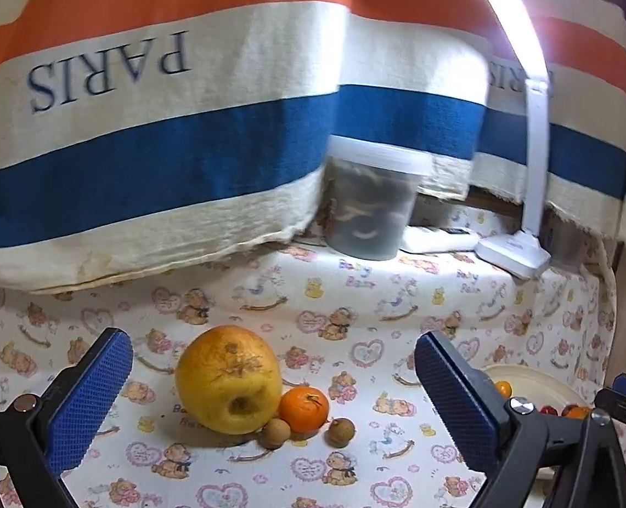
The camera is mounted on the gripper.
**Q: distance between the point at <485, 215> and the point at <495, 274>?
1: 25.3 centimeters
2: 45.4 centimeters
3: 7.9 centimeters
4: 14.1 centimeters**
4

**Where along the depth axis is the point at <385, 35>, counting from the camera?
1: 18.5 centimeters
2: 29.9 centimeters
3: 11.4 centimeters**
2

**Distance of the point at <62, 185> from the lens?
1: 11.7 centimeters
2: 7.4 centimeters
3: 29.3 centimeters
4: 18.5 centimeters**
4

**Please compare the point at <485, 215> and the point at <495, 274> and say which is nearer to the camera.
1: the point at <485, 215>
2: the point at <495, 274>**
2

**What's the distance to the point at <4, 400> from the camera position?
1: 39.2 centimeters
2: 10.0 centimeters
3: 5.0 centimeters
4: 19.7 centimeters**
4

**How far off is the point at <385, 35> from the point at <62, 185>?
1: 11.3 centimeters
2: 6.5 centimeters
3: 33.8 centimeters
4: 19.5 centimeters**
3

